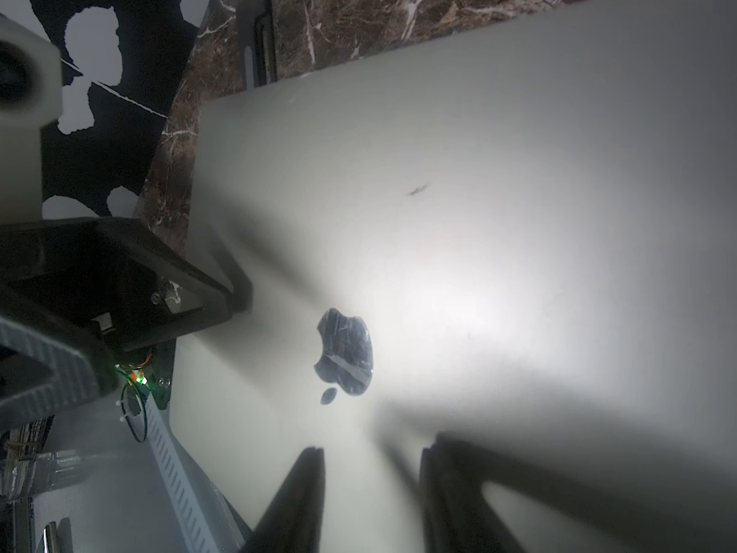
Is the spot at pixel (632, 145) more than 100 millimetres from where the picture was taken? No.
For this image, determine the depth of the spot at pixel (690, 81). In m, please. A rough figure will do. Somewhere near 0.06 metres.
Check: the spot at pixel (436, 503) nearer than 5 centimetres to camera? No.
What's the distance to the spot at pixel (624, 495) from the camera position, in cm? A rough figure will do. It's about 7 centimetres away.
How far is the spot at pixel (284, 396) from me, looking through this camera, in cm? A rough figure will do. About 14 centimetres.
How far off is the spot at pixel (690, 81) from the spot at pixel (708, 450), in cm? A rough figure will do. They're about 7 centimetres apart.
